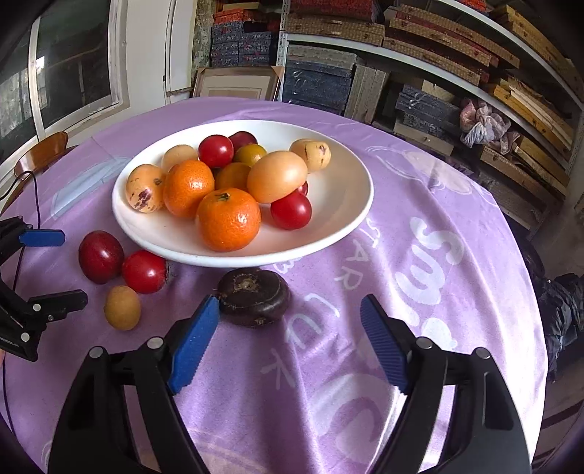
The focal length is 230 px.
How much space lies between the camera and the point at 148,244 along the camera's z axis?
119mm

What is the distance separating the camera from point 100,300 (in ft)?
0.400

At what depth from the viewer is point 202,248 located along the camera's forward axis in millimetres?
155

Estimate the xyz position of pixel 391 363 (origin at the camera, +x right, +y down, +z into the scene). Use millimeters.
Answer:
(37, 45, 67)

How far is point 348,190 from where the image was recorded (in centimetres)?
21.1

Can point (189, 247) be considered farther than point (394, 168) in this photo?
No

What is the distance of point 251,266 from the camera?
0.406 feet

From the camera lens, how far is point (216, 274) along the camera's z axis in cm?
15.2

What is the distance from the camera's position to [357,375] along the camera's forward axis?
11.3cm

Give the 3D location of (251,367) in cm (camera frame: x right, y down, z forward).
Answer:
(-2.2, 7.3, 11.2)

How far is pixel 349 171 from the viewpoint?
0.229m

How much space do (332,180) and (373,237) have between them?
0.274 feet

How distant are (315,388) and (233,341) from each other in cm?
5.6

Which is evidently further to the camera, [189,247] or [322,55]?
[322,55]

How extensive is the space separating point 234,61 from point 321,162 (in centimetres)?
151.9

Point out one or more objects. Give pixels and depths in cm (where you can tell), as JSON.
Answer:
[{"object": "brown kiwi", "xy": [122, 307], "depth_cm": 10.4}, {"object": "dark red plum", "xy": [100, 257], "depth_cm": 11.7}, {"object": "wooden chair", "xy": [40, 153]}, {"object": "white oval bowl", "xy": [339, 204], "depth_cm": 20.0}, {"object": "dark purple fruit", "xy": [254, 297], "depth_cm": 11.5}, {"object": "red tomato", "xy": [144, 272], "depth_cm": 12.0}]

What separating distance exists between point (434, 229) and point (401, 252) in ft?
0.242

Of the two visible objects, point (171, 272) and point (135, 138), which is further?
point (135, 138)
